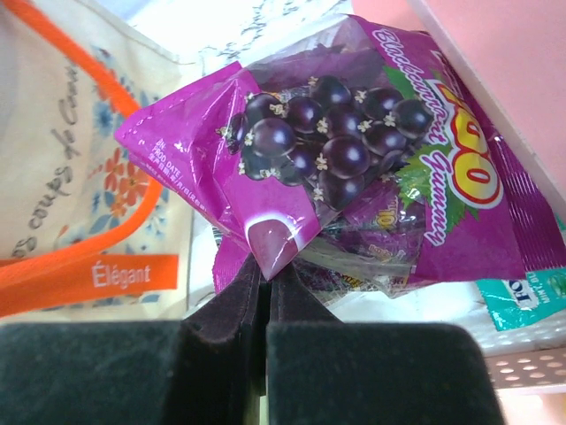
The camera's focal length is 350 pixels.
Q: Does the spot at pixel 386,161 or the beige tote at 53,159 sit farther from the camera?
A: The beige tote at 53,159, by depth.
Q: Does the spot at pixel 466,213 or the spot at pixel 480,332 sit farther from the camera?
A: The spot at pixel 480,332, by depth.
Q: Does the spot at pixel 481,400 or the spot at pixel 376,190 sit farther from the camera?
A: The spot at pixel 376,190, by depth.
Q: Does the spot at pixel 459,139 or the spot at pixel 99,290 sit farther from the camera?
A: The spot at pixel 99,290, by depth.
